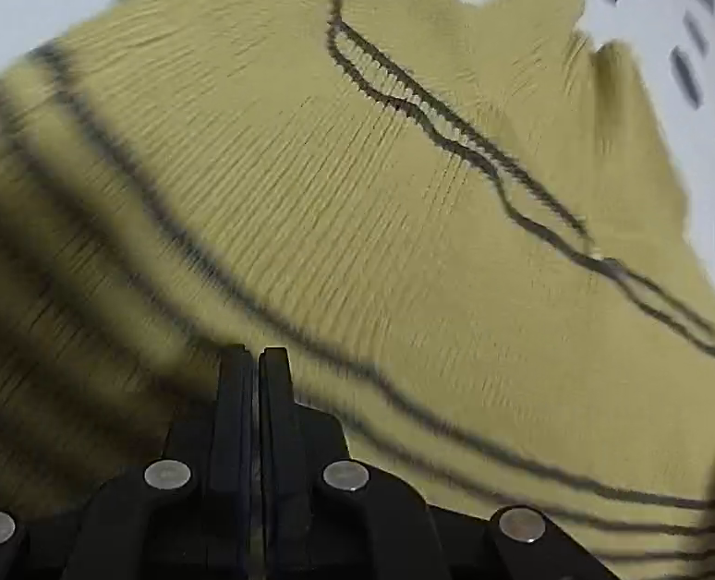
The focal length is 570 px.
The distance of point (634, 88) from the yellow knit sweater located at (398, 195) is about 0.255 metres.
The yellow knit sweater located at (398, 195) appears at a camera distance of 0.220 metres.
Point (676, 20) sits 0.550 metres from the camera.
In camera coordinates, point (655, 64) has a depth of 0.462 metres.
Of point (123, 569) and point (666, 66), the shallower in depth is point (123, 569).
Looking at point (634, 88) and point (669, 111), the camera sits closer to point (634, 88).
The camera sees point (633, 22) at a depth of 0.457 metres.
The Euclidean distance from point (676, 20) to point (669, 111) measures 0.199 metres.
